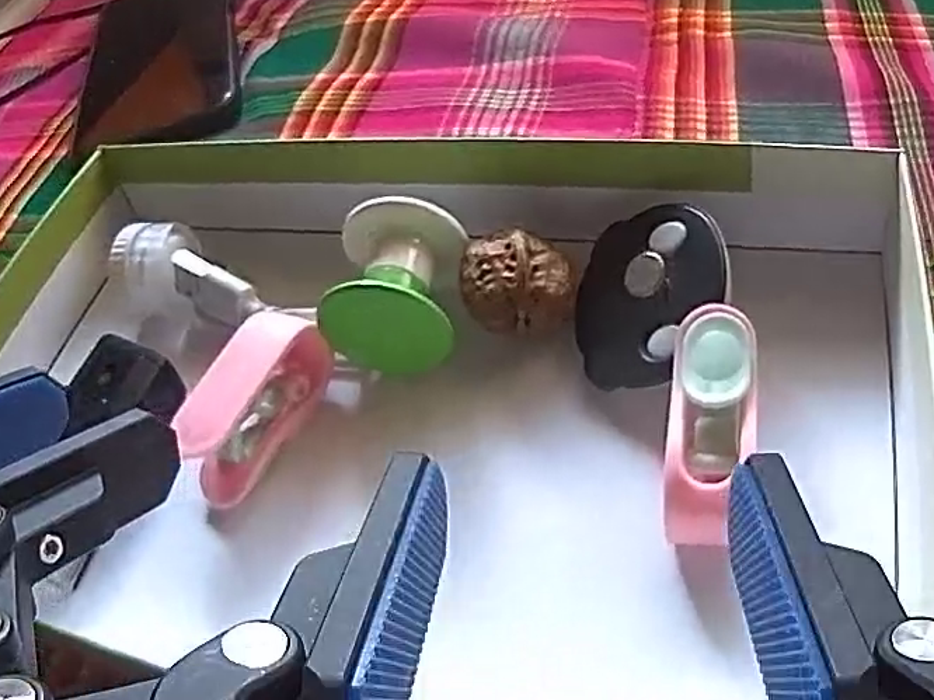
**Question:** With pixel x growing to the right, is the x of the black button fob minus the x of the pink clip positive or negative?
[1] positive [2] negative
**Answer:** 1

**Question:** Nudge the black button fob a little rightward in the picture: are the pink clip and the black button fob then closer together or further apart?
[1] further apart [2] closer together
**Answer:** 1

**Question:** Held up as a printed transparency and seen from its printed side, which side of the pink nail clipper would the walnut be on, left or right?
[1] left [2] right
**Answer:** 1

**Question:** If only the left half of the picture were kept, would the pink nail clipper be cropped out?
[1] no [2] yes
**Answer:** 2

